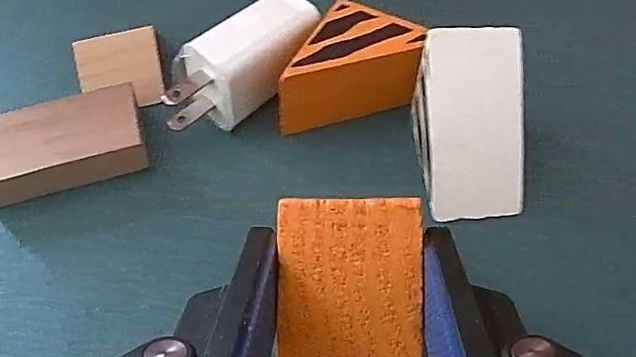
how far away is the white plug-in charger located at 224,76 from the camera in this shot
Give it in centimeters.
16.6 centimeters.
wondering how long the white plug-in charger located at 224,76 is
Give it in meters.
0.062 meters.
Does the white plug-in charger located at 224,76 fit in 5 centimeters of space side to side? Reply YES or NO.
YES.
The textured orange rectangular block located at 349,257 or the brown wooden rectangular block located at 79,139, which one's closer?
The textured orange rectangular block.
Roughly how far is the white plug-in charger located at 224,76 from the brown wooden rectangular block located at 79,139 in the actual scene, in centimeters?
5.0 centimeters.
